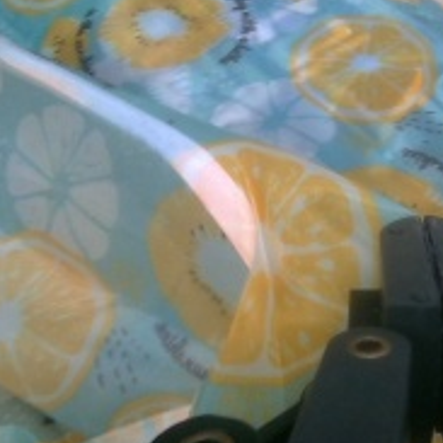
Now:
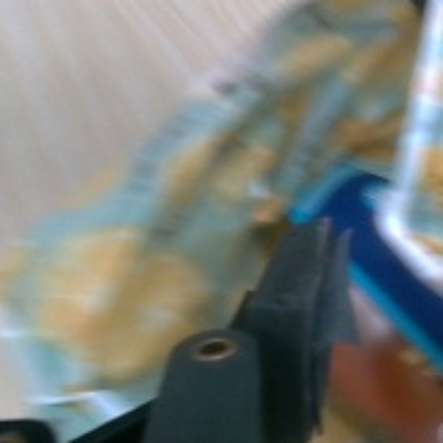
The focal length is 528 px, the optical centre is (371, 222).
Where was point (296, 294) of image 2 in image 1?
on the gripper
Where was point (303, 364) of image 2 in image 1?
on the gripper
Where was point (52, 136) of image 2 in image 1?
out of view
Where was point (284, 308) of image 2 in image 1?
on the gripper
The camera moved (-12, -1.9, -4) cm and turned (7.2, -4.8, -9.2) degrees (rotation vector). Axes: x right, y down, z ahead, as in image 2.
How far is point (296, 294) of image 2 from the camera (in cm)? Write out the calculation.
Same point in image 1: it moves with the camera, so can't triangulate
Depth by eye: about 7.6 cm
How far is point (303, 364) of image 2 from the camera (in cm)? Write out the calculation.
Same point in image 1: it moves with the camera, so can't triangulate
Depth by eye: about 7.3 cm
